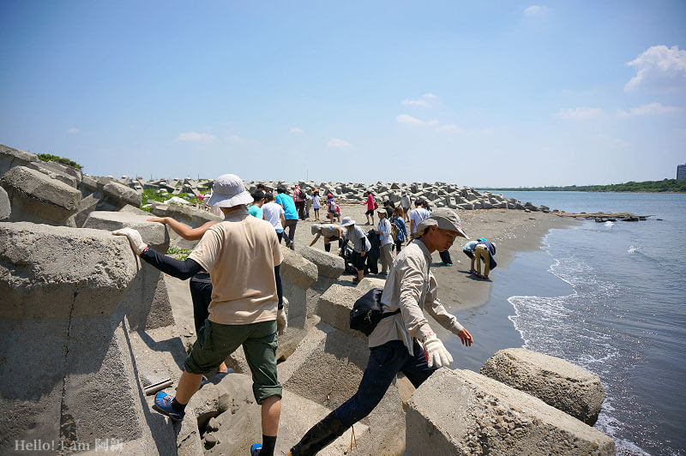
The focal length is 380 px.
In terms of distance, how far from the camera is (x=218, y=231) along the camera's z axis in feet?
7.26

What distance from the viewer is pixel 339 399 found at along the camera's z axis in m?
3.04

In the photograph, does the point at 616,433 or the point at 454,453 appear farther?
the point at 616,433

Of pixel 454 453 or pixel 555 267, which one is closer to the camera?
pixel 454 453

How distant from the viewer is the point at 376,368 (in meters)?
2.39

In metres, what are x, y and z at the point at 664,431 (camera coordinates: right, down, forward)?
(3.37, 2.14, 4.04)

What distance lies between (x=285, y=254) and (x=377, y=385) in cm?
206

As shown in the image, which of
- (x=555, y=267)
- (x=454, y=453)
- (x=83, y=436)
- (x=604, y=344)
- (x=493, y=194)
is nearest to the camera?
(x=83, y=436)

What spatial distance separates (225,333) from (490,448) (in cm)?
148

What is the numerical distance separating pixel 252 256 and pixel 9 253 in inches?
43.0

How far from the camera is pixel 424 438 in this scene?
2.09m

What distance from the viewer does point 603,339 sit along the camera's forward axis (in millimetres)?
6578

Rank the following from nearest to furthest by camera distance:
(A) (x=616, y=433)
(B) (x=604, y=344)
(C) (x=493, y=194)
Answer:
1. (A) (x=616, y=433)
2. (B) (x=604, y=344)
3. (C) (x=493, y=194)

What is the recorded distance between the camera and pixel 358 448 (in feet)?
8.89

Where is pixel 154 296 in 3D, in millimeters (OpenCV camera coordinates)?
(-1483, 537, 3029)

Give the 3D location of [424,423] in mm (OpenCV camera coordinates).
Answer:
(437, 1051, 2072)

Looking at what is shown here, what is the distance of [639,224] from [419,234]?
3540 centimetres

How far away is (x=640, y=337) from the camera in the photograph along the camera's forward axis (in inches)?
266

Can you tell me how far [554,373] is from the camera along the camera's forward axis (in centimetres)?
262

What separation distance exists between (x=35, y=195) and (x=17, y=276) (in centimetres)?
209

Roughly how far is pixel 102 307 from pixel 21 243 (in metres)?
0.39

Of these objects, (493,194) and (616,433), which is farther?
(493,194)

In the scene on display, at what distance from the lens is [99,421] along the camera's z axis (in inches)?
64.5
